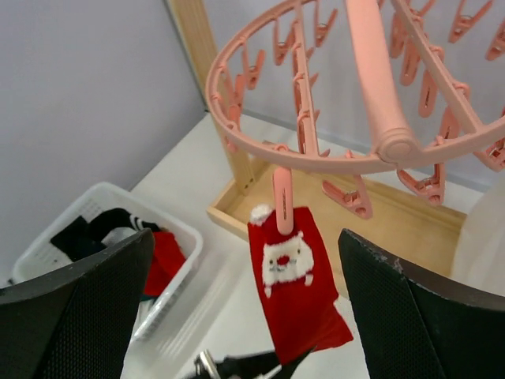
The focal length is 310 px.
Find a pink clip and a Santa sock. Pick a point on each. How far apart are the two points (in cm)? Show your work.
Pink clip: at (355, 201), depth: about 27.0 cm
Santa sock: at (297, 291), depth: about 28.4 cm
Gap across the image: about 9.7 cm
Depth gap = 28.4 - 27.0 = 1.4 cm
Straight-line distance = sqrt(gap across the image^2 + depth gap^2) = sqrt(9.7^2 + 1.4^2) = 9.8 cm
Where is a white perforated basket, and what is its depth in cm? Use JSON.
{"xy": [43, 258], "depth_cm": 66.3}
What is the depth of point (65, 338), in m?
0.08
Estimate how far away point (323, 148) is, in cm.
79.5
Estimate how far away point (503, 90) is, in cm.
50.7
